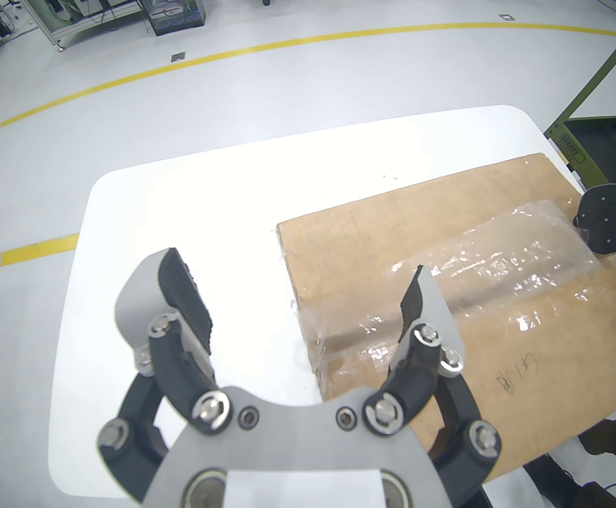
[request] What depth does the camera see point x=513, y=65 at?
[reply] 1462 millimeters
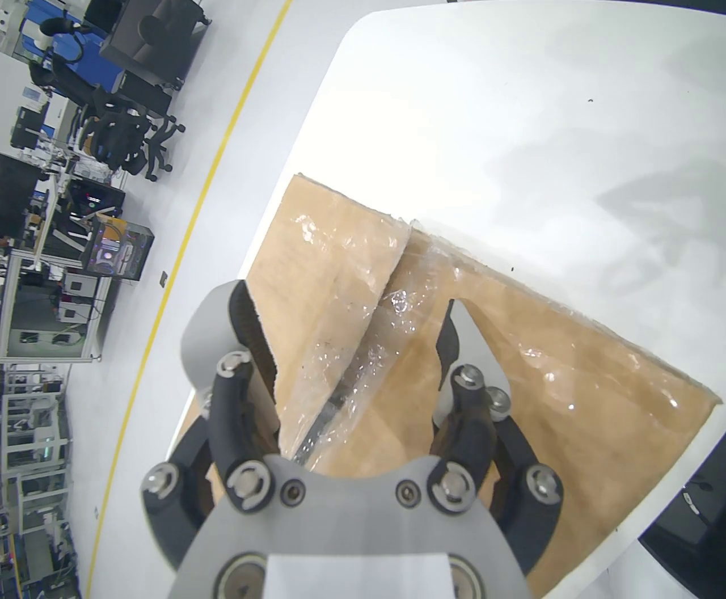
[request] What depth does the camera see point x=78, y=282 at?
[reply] 2346 millimeters
